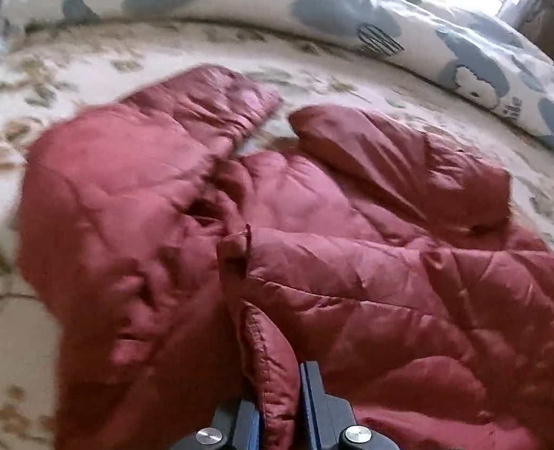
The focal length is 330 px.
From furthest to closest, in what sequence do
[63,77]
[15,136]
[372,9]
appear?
[372,9] → [63,77] → [15,136]

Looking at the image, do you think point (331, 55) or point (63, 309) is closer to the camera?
point (63, 309)

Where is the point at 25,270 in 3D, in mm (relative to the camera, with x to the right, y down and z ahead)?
(-142, 18, 146)

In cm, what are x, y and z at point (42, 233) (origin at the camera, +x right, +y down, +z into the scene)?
(-12.5, -0.2, 14.6)

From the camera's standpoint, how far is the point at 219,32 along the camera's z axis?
0.467 m

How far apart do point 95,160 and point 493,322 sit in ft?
0.883

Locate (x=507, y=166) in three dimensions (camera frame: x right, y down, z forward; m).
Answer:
(0.379, -0.116, 0.449)

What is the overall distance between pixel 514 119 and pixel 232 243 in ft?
2.442

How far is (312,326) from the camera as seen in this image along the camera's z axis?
0.133 metres

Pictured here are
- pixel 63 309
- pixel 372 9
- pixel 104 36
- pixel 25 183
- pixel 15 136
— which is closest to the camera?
pixel 63 309

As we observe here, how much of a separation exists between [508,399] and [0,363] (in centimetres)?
31.9

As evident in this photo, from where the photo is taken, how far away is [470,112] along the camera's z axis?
0.545 m

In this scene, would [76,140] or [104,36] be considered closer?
[76,140]

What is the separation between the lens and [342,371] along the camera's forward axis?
5.31 inches

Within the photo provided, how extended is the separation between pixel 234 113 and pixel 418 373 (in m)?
0.248

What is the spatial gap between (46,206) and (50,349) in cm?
8.0

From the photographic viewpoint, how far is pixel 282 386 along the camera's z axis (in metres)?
0.095

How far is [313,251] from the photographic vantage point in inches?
5.76

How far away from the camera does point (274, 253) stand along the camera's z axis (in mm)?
137

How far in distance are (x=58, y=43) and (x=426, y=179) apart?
20.92 inches

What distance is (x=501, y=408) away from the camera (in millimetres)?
152

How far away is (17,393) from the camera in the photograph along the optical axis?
0.122 metres

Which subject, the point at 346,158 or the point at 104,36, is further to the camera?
the point at 104,36
